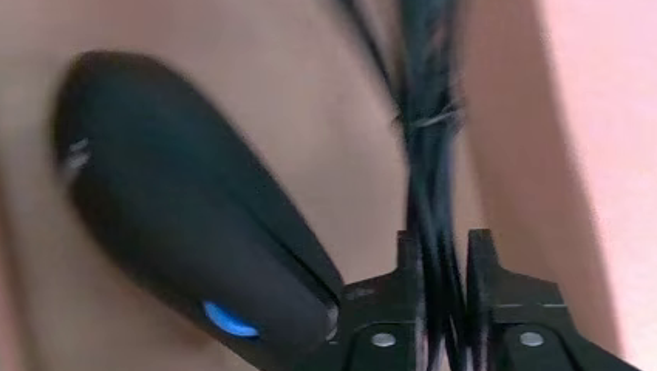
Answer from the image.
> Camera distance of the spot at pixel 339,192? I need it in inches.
9.7 in
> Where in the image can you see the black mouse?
181,228
